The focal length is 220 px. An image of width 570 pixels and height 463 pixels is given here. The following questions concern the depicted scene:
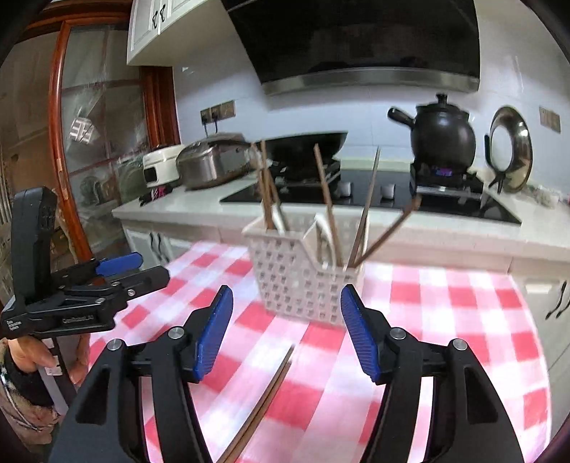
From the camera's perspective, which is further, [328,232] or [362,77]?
[362,77]

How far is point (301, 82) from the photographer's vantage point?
0.761 meters

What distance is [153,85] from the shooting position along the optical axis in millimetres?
1053

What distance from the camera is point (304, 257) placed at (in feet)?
0.837

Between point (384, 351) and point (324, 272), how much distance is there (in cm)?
18.2

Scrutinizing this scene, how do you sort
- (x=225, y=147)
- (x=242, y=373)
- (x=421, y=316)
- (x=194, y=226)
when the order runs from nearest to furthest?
(x=242, y=373) < (x=421, y=316) < (x=194, y=226) < (x=225, y=147)

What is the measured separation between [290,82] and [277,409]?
100.1 centimetres

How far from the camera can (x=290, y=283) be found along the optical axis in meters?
0.286

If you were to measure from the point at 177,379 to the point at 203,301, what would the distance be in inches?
13.97

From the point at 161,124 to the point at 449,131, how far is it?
1.551 m

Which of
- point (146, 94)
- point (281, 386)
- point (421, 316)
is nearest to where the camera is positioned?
point (281, 386)

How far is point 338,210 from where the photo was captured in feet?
1.489

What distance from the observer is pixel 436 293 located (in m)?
0.308

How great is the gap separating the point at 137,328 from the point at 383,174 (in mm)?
831

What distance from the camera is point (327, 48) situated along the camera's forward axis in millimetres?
594

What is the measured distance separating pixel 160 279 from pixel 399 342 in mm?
168

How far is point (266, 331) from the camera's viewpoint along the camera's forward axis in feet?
0.995

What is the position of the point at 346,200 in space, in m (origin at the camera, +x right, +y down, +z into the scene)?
(0.139, -0.071, 0.490)

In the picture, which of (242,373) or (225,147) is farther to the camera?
(225,147)

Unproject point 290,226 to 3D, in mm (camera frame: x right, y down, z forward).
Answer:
(9, -7, 339)

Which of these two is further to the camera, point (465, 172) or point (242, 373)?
point (465, 172)

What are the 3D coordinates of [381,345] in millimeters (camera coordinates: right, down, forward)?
(38, 44, 73)

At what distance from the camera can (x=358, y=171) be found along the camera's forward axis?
0.803 metres
